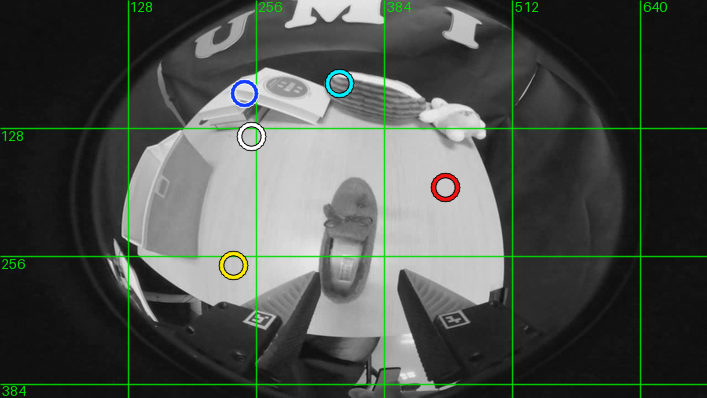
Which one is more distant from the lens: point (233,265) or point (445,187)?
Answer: point (445,187)
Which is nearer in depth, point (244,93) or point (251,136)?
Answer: point (244,93)
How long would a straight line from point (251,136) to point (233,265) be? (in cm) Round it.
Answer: 39 centimeters
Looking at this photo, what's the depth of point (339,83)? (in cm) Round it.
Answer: 36 centimeters
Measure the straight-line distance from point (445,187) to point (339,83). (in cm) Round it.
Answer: 39 centimeters
